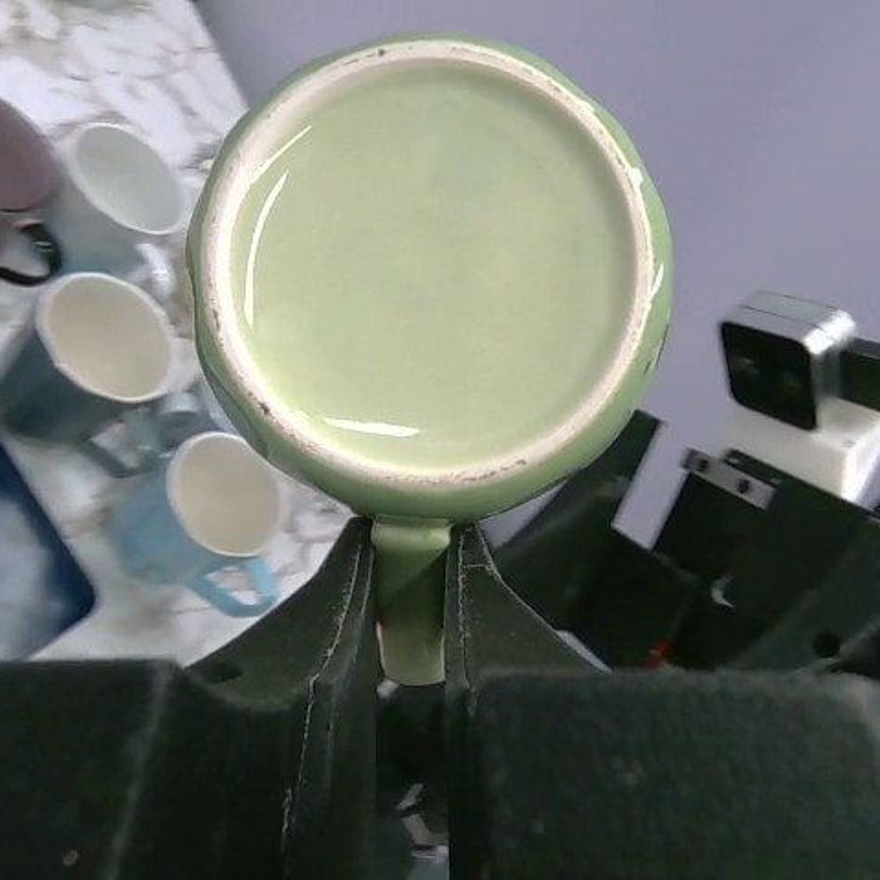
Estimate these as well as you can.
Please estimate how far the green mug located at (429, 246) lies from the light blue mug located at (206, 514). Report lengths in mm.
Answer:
375 mm
